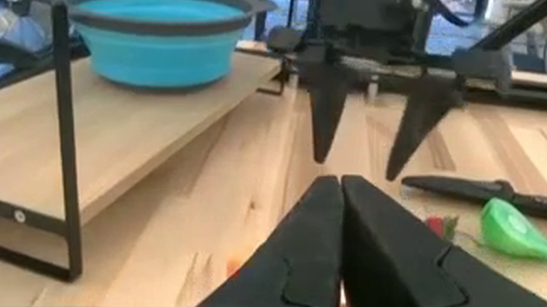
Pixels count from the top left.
To bring the blue bowl at column 161, row 31 over to the fruit at column 512, row 235, does the robot need to move it down or up in the image?
Answer:
down
Estimate the width of the fruit at column 512, row 235: is it above 0.8 inches? Reply YES or NO.
Answer:
YES
When the fruit at column 512, row 235 is moved to the blue bowl at column 161, row 31, does it go right or left in the photo?
Answer:
left
